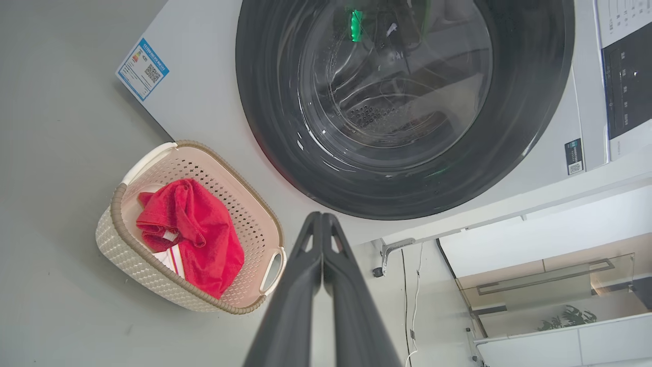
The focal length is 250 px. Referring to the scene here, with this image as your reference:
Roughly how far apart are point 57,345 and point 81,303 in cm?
5.5

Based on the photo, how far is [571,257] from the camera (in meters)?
3.159

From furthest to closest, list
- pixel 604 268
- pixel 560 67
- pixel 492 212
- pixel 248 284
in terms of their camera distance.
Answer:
pixel 604 268 > pixel 492 212 > pixel 248 284 > pixel 560 67

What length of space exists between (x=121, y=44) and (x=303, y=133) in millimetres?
464

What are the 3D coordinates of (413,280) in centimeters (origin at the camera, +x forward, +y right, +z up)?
(182.8, 63.0, -61.1)

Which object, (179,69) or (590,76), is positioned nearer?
(590,76)

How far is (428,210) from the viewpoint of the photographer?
411mm

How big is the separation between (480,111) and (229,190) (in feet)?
1.503

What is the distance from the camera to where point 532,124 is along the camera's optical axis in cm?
33.3

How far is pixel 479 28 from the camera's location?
13.12 inches

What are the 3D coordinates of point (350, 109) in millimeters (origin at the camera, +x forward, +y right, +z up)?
(451, 42, 161)

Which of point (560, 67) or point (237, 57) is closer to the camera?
point (560, 67)

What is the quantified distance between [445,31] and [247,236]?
519 millimetres

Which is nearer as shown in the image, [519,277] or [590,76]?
[590,76]

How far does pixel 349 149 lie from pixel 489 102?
9.24 inches

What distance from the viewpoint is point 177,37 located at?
0.398 metres

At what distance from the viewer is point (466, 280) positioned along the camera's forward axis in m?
3.721

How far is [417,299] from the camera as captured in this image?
1.756 m

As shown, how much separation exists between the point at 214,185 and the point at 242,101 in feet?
0.573

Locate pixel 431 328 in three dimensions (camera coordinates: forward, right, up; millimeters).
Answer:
(1787, 749, -949)

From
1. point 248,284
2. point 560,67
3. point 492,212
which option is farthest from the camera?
point 492,212

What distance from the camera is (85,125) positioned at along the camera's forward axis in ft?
1.322

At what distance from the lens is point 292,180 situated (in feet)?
1.522
